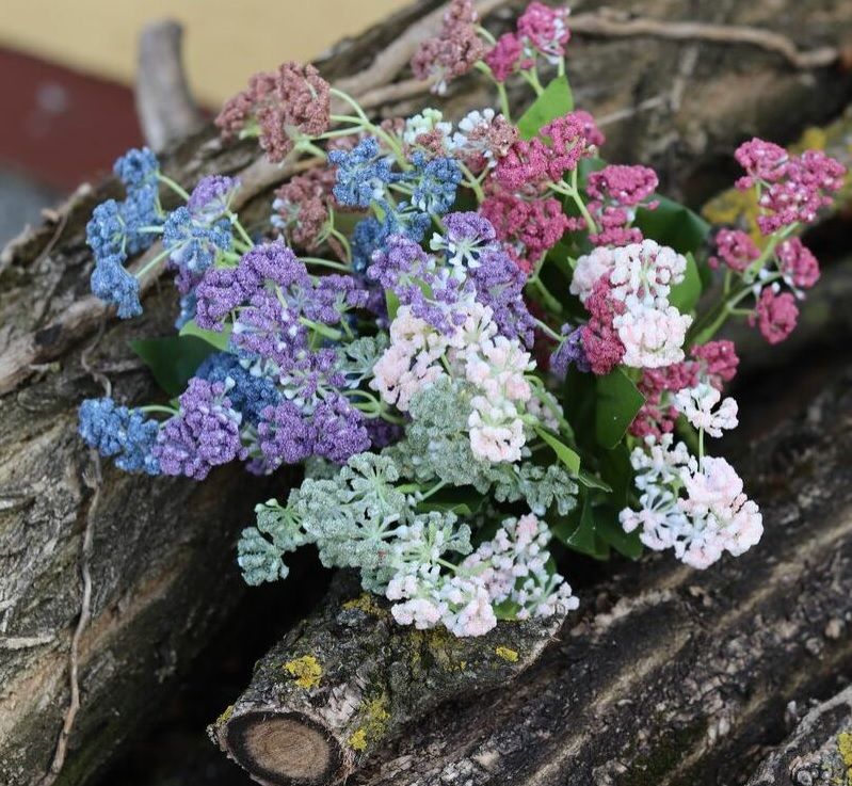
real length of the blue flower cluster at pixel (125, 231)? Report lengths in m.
Around 0.10 m, longest side.
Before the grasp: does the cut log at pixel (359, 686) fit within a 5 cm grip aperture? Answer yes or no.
no
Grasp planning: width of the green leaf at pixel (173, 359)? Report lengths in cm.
Maybe 4 cm.
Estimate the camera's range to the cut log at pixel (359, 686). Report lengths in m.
0.90 m or so.
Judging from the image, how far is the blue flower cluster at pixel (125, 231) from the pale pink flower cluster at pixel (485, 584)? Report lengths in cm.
Somewhere around 28 cm.
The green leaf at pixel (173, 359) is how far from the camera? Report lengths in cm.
It's roughly 102 cm from the lens.
